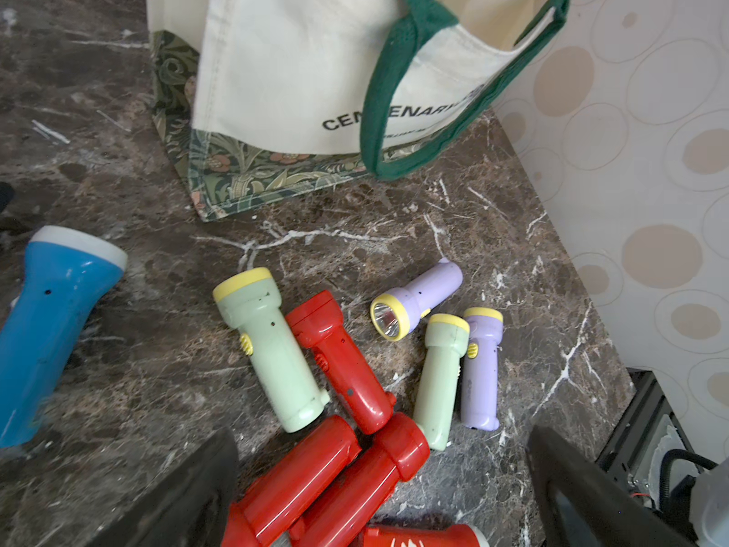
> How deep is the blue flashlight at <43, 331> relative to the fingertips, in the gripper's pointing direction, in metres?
0.082 metres.
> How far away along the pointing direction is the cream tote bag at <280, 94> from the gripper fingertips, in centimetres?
15.1 centimetres.
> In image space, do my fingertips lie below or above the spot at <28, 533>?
Above.
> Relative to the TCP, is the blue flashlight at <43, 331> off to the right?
No.
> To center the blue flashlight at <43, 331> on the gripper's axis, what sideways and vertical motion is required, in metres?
Left: 0.197 metres, down: 0.020 metres.
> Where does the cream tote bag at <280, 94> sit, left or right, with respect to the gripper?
Left.
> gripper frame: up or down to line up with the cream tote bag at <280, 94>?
Up.
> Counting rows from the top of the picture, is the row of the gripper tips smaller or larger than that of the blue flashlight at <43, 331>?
Larger.
